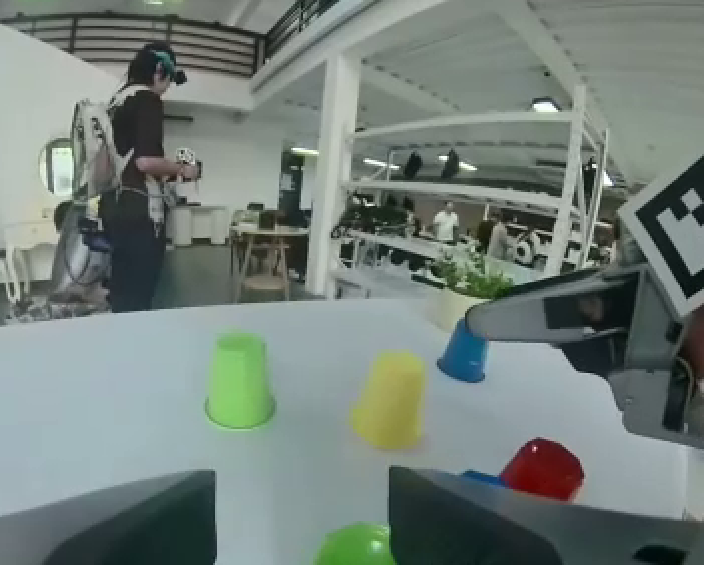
Of the point at 332,82 and the point at 389,406, the camera is farther from the point at 332,82.
From the viewpoint of this photo, the point at 421,306 is 2.5 ft away.
From the lens, the point at 401,102 is about 13.6 ft away.
Going straight from the point at 421,306 to the point at 332,82 covers 9.3 ft.
Checking the point at 326,106 against the point at 537,328, the one with less depth is the point at 537,328.
The camera depth at the point at 497,90 is 11.4 ft.
